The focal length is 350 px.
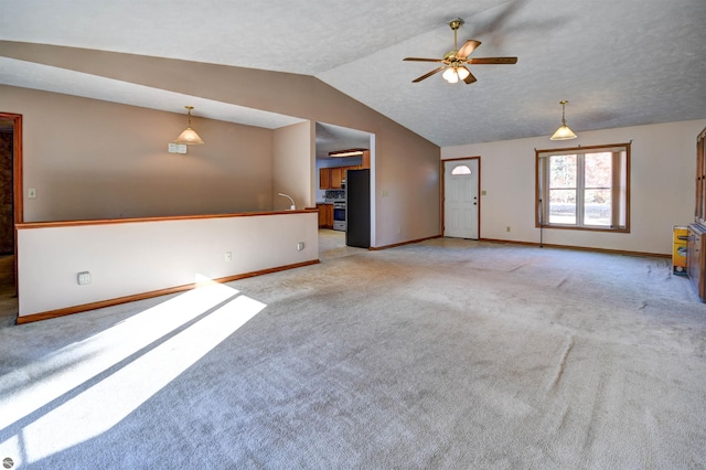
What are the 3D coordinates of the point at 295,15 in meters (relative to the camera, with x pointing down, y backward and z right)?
(-2.13, -3.44, -0.56)

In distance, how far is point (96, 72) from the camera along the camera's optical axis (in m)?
3.62

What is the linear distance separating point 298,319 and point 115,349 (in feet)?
4.67

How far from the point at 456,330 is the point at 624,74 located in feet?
14.7

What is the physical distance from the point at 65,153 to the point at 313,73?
11.5ft

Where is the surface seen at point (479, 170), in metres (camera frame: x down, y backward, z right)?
(-1.56, -8.55, 3.05)

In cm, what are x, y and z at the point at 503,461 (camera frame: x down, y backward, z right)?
(97, -152, 65)

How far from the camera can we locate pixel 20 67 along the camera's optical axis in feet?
11.1

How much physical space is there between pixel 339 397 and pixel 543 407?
1.11 meters

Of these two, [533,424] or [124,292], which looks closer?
[533,424]

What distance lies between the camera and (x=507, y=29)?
4117 mm

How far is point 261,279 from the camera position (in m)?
4.86

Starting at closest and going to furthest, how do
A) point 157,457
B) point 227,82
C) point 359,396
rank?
point 157,457 < point 359,396 < point 227,82

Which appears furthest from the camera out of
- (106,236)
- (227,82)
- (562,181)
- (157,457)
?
(562,181)

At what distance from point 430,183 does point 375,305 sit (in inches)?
226

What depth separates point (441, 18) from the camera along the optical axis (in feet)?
12.7

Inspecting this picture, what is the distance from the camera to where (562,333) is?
9.61ft

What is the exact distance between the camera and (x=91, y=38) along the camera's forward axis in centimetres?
330

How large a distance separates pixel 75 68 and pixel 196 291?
2586mm

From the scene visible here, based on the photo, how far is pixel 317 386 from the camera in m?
2.14

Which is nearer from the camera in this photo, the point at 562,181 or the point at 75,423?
the point at 75,423

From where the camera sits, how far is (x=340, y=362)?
245 centimetres
